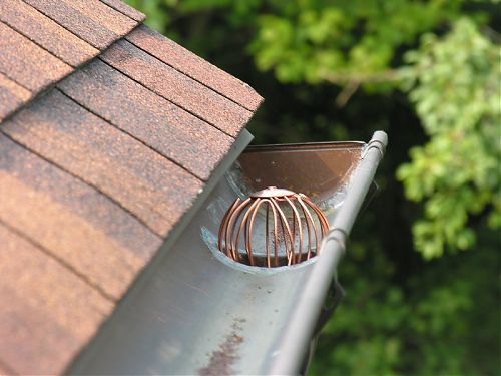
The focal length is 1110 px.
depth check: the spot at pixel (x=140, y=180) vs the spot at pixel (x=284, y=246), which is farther The spot at pixel (x=284, y=246).
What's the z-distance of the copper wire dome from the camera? 96.4 cm.
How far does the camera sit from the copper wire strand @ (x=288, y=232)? 91.7 cm.
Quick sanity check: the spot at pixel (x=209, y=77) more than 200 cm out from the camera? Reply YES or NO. NO.
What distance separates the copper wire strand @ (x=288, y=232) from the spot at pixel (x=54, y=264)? 25.4 cm.
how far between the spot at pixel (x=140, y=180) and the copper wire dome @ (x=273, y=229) 19.6 cm.
